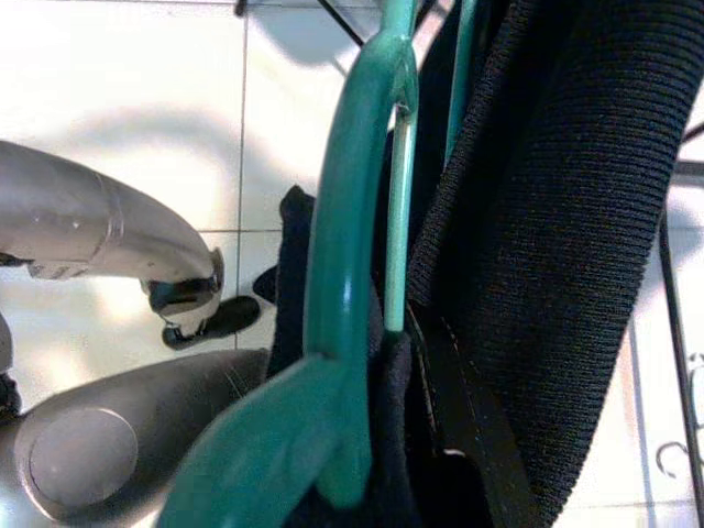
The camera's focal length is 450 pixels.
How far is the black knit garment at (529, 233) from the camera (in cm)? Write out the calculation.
Actual span ≈ 4.4 cm
Endpoints: (432, 204), (641, 268)
Apparent span = √((641 − 432)² + (268 − 204)²) = 219 px
Distance = focal length × actual span ÷ apparent span = 450 × 4.4 ÷ 219 = 9.0 cm
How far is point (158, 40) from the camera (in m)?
0.930
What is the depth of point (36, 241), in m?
0.324
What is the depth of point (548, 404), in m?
0.083
